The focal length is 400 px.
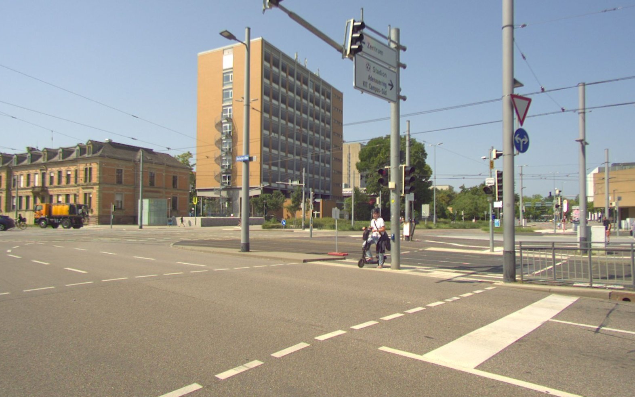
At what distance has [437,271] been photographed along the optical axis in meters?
11.6

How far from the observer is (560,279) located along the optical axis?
10.3 m

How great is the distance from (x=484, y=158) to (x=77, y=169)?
222ft

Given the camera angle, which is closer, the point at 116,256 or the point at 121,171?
the point at 116,256

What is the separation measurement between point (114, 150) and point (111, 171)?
15.1ft

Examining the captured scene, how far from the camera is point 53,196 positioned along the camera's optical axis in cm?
7055

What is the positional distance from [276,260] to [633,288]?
9537mm

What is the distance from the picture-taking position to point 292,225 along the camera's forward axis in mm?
75951

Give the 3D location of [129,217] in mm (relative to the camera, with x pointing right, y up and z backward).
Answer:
(-32660, -3300, -68611)

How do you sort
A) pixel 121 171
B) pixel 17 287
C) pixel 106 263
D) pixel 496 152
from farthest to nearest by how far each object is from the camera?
pixel 121 171 > pixel 496 152 > pixel 106 263 > pixel 17 287

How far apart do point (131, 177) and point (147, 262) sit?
208 ft

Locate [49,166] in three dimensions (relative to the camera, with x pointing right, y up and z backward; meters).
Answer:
(-49.15, 5.62, -71.83)

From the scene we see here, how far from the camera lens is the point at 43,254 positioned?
15.0m

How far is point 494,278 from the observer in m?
10.2

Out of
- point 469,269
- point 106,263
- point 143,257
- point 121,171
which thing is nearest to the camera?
point 106,263

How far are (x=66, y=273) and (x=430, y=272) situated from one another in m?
9.37

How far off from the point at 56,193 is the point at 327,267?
2953 inches

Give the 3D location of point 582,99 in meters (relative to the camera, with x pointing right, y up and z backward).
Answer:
(11.51, 4.19, -18.09)

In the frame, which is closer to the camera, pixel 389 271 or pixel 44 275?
pixel 44 275

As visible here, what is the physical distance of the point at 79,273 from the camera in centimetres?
945

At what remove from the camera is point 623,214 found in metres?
57.5

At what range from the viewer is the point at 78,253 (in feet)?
52.7

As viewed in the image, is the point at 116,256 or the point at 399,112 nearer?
the point at 399,112
